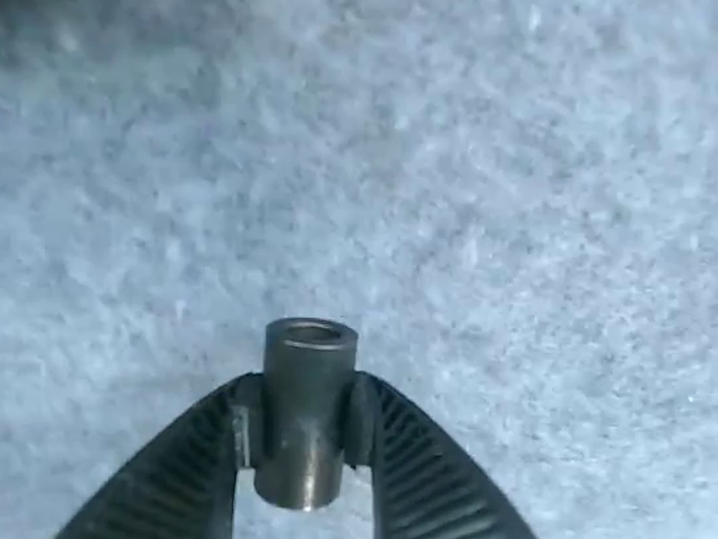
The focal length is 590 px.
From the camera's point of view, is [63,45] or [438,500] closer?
[438,500]

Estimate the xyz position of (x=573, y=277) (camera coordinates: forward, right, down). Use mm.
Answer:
(136, 50, 2)

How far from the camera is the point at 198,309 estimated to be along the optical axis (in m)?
0.14

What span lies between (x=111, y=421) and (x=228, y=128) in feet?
0.28

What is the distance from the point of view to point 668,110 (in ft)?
0.39

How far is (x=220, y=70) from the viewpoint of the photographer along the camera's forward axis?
122 mm

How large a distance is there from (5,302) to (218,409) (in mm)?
73

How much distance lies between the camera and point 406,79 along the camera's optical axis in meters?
0.12

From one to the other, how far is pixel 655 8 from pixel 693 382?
8.9cm

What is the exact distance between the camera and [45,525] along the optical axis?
0.17m

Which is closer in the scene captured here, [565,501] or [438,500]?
[438,500]

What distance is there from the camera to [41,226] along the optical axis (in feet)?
0.45

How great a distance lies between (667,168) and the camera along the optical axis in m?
0.12

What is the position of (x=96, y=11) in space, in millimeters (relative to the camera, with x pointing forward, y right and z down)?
(120, -52, -51)

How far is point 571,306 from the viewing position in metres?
0.14

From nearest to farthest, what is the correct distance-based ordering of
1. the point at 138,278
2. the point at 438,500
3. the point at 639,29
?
the point at 438,500
the point at 639,29
the point at 138,278

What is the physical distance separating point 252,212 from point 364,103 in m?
0.04

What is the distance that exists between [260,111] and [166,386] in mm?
75

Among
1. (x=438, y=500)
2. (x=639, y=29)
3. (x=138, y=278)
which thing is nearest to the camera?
(x=438, y=500)

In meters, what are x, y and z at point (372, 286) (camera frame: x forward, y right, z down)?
(0.139, 0.003, 0.004)

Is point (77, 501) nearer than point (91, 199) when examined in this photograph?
No

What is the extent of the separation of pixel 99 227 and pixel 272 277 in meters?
0.04

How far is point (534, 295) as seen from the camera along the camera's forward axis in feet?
0.45
